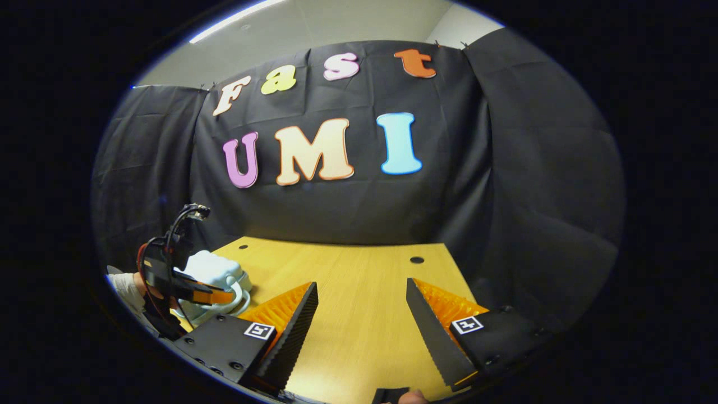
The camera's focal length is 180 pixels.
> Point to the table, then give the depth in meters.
(359, 269), 0.609m
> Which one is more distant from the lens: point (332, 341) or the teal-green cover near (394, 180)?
Not in view
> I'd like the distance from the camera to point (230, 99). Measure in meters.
0.724
